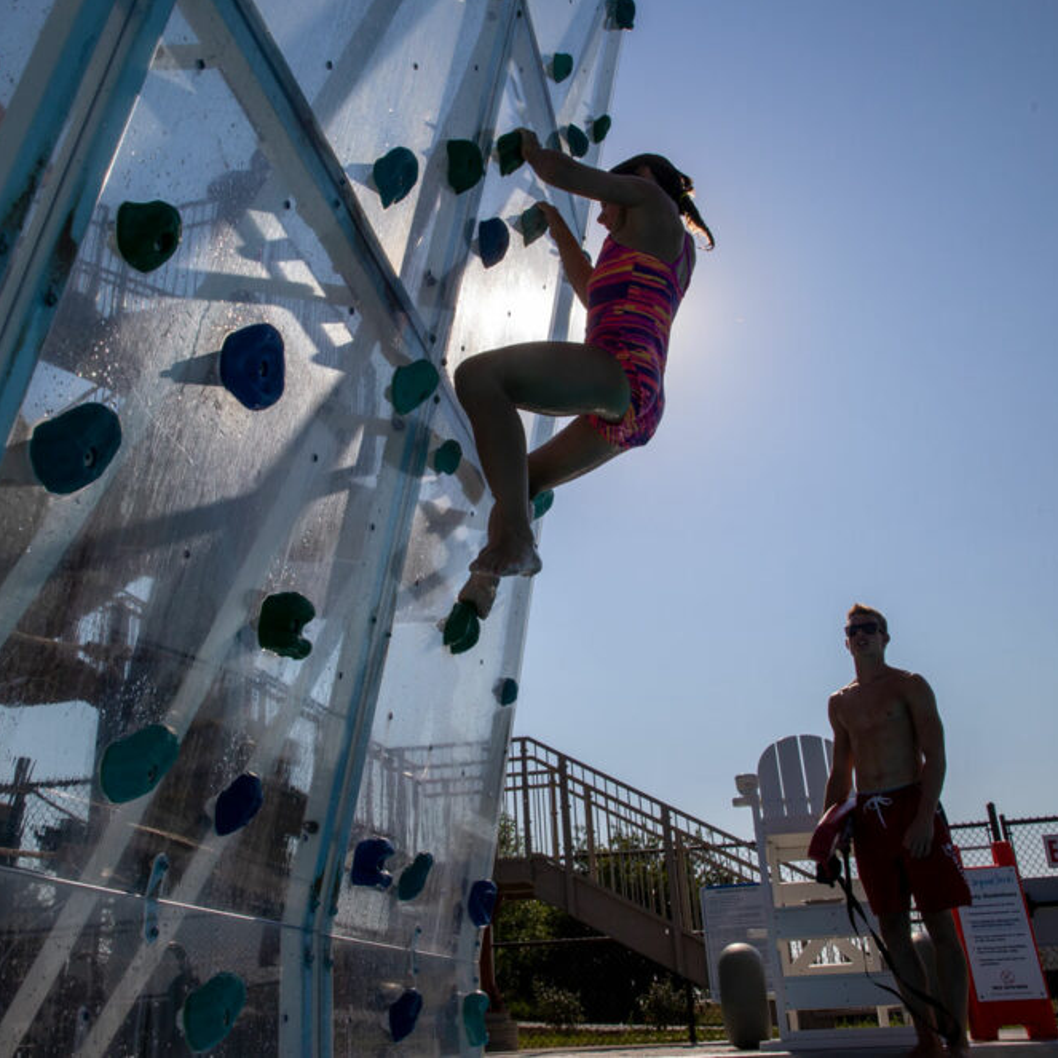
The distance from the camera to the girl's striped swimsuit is 2.88 meters.
